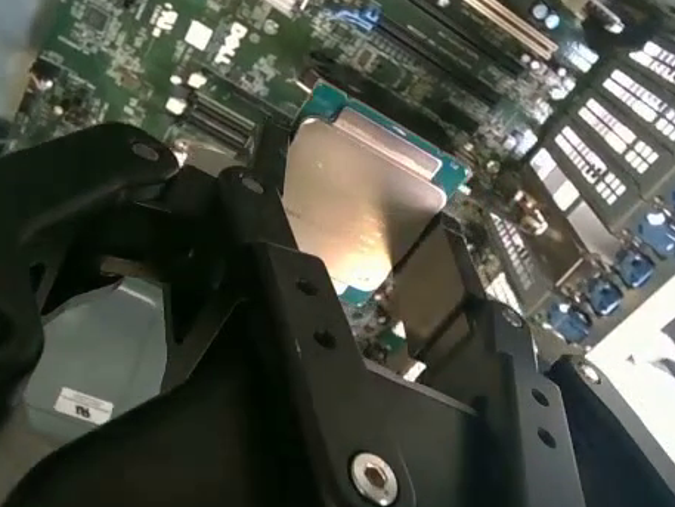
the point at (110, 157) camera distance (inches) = 3.8
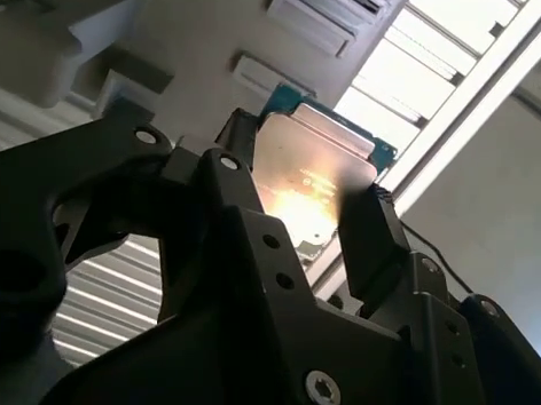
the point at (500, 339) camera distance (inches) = 4.0
